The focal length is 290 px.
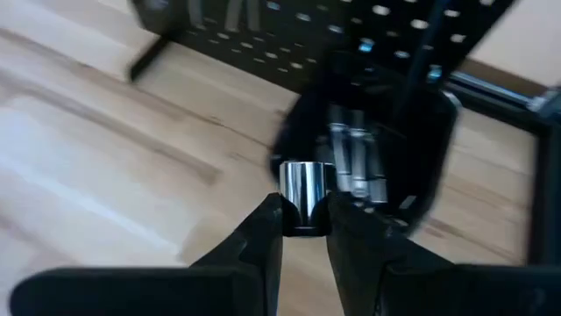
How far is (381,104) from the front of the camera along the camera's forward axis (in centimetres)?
21.7

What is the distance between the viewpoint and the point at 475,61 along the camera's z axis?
343mm

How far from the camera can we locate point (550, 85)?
1.081ft

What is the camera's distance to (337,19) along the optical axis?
0.200m

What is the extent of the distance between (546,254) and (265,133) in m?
0.271

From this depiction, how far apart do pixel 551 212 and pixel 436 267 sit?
0.296 metres

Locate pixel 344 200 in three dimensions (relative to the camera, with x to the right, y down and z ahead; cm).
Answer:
(2.1, 1.4, 9.2)

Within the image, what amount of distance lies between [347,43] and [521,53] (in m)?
0.287

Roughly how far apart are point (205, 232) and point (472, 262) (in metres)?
0.242

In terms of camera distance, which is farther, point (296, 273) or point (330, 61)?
point (296, 273)

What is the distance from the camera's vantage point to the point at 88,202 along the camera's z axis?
26.0cm

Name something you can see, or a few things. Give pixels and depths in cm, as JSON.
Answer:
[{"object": "black cup", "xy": [368, 145], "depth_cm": 21.4}, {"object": "shiny metal socket", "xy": [306, 195], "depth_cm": 9.7}]

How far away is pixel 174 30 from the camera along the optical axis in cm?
29.6

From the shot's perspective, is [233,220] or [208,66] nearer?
[233,220]

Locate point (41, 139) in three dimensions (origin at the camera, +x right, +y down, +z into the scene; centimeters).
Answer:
(-24.0, -1.7, 28.3)

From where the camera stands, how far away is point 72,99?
0.303 metres

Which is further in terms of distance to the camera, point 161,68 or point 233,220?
point 161,68

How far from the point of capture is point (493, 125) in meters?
0.305
